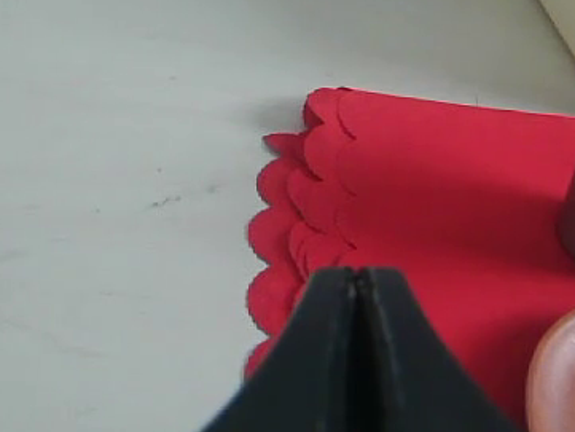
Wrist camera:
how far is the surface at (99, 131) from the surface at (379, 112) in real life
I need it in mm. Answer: 150 mm
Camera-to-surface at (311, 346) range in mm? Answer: 93 mm
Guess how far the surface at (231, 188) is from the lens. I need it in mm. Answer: 377 mm
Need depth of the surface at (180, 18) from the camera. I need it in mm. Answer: 483 mm
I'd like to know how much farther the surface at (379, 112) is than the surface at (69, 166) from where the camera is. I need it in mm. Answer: 62 mm
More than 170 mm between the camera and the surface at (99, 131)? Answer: Yes
